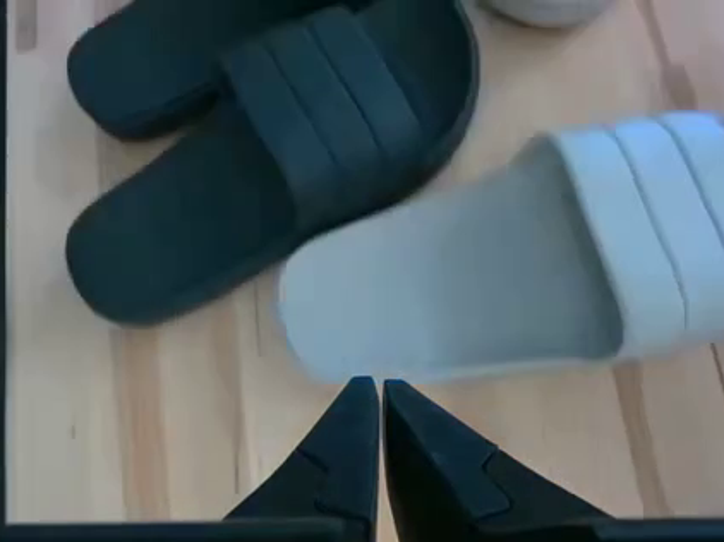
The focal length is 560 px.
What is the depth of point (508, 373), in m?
0.253
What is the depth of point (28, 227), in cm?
32.7
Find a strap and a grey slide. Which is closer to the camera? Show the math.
Strap: pixel (319, 96), depth ≈ 25.0 cm
Grey slide: pixel (671, 230), depth ≈ 20.5 cm
Depths: 20.5 < 25.0
Closer: grey slide
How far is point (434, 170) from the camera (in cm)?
27.7
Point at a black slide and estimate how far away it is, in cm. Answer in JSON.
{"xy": [335, 126], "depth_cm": 24.6}
